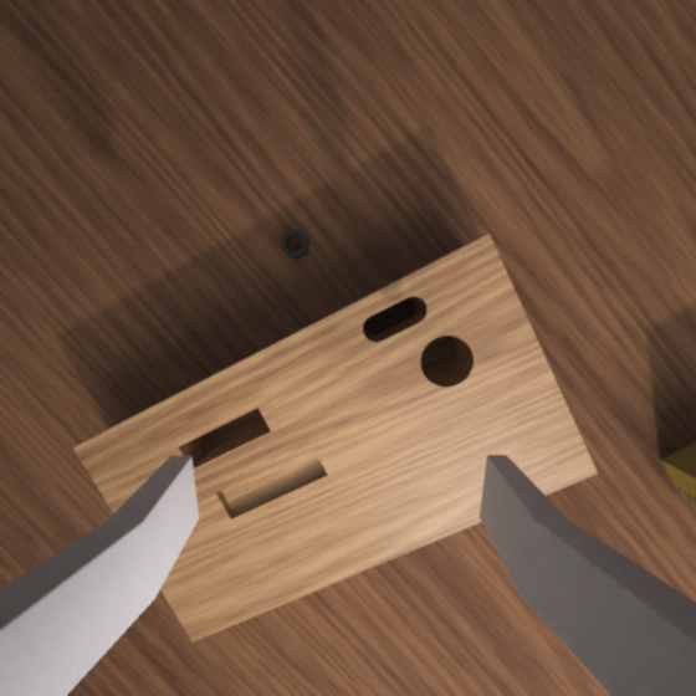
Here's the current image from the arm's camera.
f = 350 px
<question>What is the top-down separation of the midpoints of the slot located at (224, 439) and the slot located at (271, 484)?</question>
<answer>Approx. 0.031 m.</answer>
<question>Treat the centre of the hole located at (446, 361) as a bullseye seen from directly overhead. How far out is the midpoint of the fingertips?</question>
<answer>Approx. 0.053 m.</answer>
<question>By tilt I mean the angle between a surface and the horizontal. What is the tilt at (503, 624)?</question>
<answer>Approx. 0 deg.</answer>
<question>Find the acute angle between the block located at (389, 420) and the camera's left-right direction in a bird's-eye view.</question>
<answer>Approx. 27 deg.</answer>
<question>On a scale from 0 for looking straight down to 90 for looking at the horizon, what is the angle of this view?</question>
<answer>Approx. 8 deg.</answer>
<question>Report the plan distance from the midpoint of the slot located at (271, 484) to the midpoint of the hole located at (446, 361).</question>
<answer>Approx. 0.099 m.</answer>
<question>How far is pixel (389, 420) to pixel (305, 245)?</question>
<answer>Approx. 0.097 m.</answer>
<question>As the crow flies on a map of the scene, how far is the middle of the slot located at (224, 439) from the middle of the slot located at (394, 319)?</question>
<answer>Approx. 0.096 m.</answer>
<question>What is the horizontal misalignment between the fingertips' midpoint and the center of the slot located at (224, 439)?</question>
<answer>Approx. 0.059 m.</answer>
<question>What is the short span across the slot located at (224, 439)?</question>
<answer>Approx. 0.013 m.</answer>
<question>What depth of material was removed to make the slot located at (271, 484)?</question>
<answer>Approx. 0.004 m.</answer>
